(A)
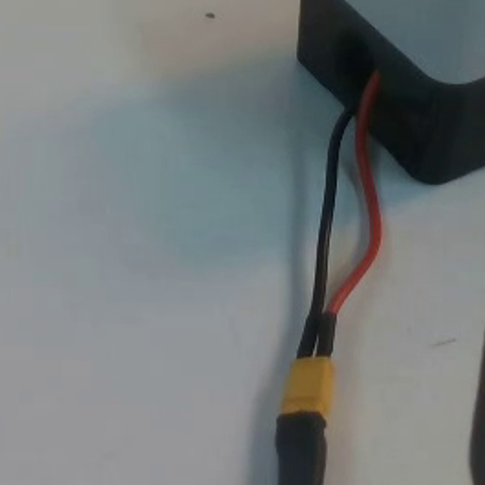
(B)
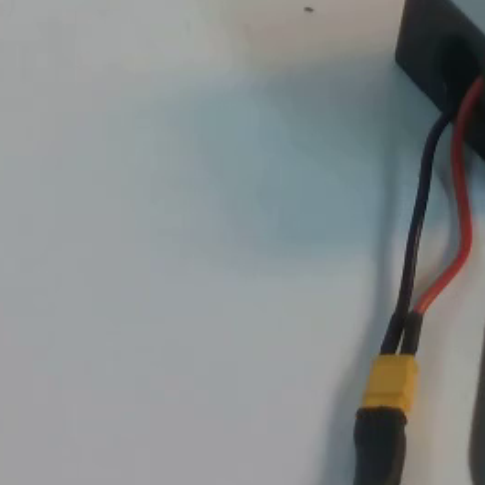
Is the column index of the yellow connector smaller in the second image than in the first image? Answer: No.
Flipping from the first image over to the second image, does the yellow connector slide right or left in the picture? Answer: Right.
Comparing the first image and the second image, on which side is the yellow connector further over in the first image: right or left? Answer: Left.
